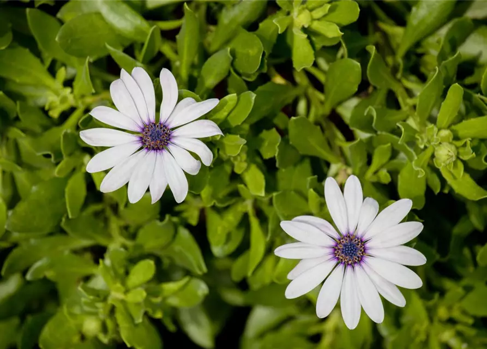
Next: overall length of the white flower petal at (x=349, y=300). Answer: approx. 0.9 inches
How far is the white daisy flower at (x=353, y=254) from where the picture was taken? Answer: approx. 11.5 inches
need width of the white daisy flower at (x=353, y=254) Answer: approx. 2.1 inches
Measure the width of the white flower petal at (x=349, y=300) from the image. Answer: approx. 0.3 inches
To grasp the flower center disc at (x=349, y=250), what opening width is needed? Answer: approx. 0.4 inches
